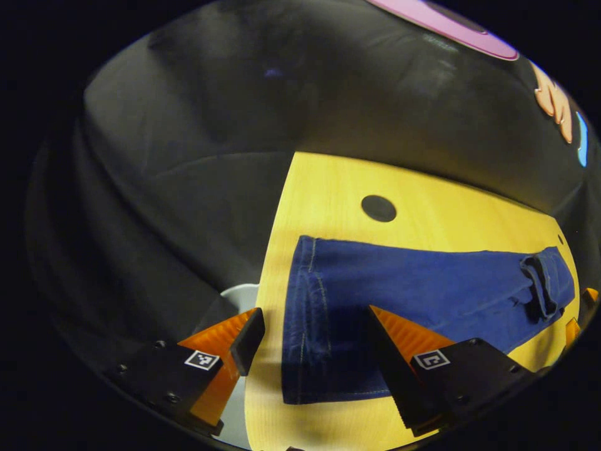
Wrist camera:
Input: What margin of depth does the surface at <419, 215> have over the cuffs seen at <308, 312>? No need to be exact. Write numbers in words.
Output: Ten centimetres.
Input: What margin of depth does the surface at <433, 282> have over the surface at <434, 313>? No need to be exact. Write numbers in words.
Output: Three centimetres.
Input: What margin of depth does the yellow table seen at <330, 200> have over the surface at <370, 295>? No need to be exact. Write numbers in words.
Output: Ten centimetres.
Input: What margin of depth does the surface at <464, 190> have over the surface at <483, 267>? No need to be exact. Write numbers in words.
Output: Thirteen centimetres.
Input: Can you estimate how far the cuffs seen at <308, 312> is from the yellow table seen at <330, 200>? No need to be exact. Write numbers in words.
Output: Eighteen centimetres.
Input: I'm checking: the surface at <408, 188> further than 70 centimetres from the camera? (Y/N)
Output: N.
